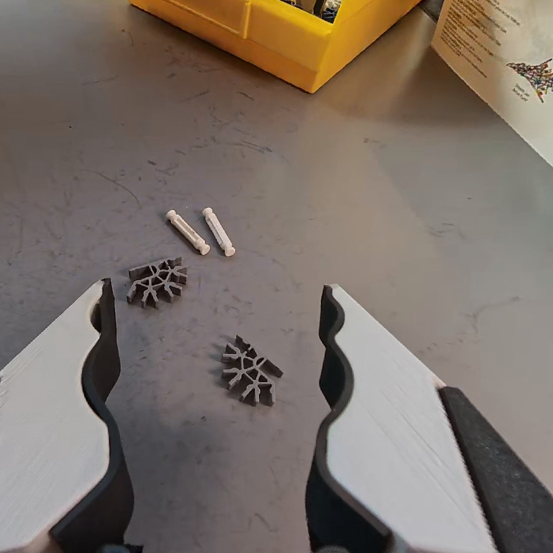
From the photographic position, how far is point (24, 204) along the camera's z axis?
225 millimetres

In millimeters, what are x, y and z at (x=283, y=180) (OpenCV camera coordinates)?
(2, -60, 282)

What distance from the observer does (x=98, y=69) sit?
1.033 ft

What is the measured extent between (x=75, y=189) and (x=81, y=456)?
0.684 ft

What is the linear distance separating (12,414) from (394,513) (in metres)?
0.07

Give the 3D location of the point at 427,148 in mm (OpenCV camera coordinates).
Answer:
(105, -89, 335)

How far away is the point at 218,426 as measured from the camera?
0.17 m

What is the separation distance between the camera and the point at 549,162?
0.35 m

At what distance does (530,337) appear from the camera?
244 millimetres

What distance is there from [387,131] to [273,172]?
10.5cm

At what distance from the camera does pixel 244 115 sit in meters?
0.32

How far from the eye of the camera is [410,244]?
270mm

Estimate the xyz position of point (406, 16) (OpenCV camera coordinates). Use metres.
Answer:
(0.119, -0.247, 0.465)

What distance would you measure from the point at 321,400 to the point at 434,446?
118 millimetres

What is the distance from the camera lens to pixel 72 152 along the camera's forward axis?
0.847ft

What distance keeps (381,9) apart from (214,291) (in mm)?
280

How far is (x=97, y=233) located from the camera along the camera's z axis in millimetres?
224
